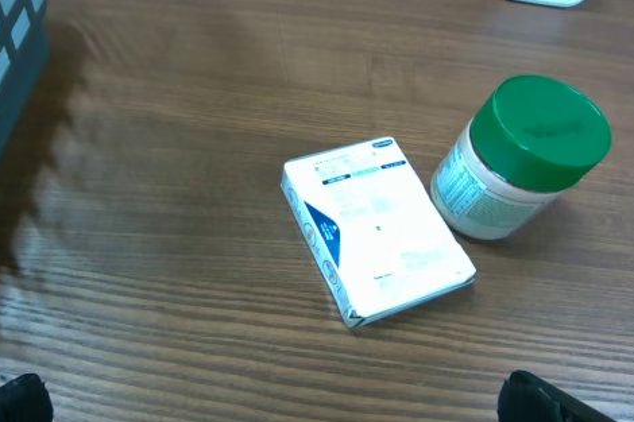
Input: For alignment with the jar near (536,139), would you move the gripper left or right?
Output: Right
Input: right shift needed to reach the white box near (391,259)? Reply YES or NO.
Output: YES
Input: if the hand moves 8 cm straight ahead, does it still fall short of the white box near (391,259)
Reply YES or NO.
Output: YES
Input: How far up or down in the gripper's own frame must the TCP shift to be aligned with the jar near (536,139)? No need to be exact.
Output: Up 2 cm
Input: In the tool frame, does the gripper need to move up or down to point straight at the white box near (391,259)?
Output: Down
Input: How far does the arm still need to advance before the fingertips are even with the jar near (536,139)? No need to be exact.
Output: 16 cm
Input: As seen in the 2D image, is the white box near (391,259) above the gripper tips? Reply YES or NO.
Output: YES
